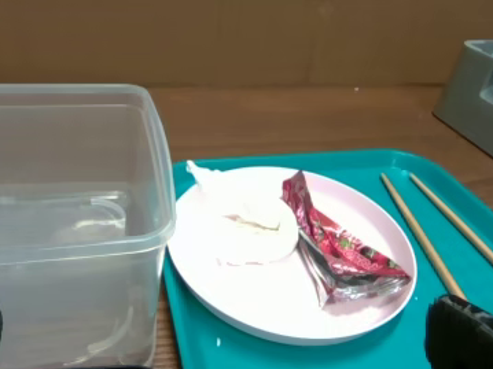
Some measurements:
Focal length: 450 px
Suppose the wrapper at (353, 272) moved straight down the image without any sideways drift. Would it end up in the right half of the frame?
Yes.

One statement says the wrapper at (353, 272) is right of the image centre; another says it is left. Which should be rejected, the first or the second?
The second.

